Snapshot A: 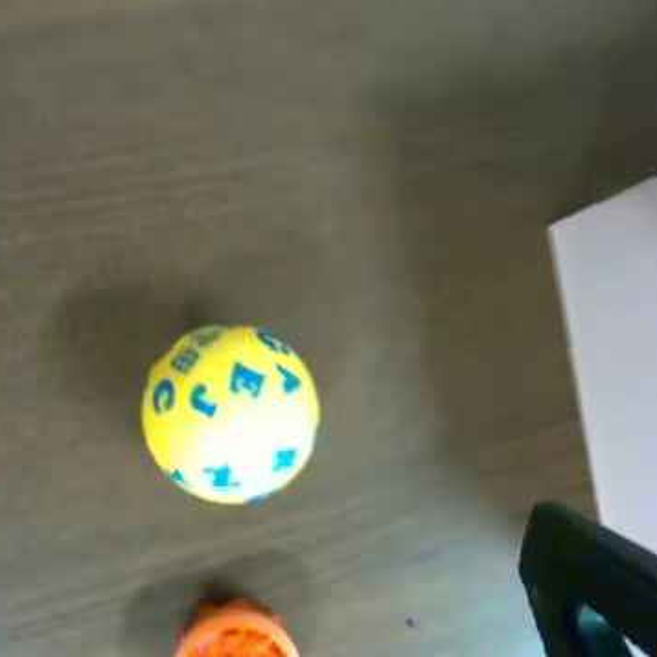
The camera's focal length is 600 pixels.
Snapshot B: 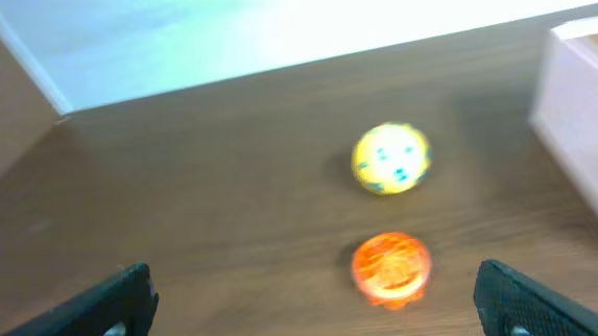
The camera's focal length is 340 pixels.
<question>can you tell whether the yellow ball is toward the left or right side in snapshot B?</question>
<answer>right</answer>
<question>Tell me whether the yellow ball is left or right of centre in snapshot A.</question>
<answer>left</answer>
